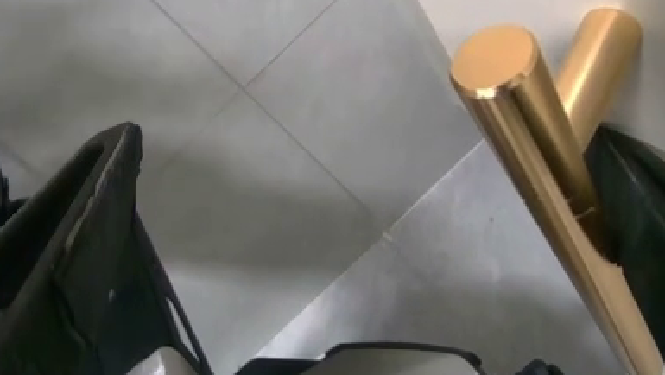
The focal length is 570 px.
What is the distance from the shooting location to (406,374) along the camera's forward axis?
32.00 inches

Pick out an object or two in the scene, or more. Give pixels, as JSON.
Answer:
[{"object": "handle", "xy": [550, 175]}]

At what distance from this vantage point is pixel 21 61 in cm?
72.1

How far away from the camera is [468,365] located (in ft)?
2.470

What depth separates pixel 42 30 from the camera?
711 mm

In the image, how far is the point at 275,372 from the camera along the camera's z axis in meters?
0.857

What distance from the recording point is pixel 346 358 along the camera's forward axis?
2.771 feet
